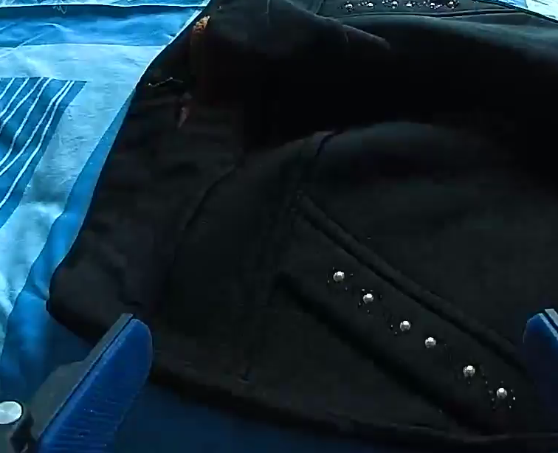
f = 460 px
Input: Which is closer to the camera if you compare pixel (416,26) and pixel (126,260)? Tell me briefly.
Output: For pixel (416,26) versus pixel (126,260), closer to the camera is pixel (126,260).
Input: In this picture, how far from the camera is pixel (395,40)? Tell me briefly.
Output: From the lens, pixel (395,40) is about 22.9 cm away.
Input: Which one's further back, pixel (6,10) or pixel (196,126)? Tell me briefly.
Output: When pixel (6,10) and pixel (196,126) are compared by camera distance, the farther is pixel (6,10).
Input: Quick one: depth of pixel (516,65)? Tell me briefly.
Output: Pixel (516,65) is at a depth of 21.1 cm.
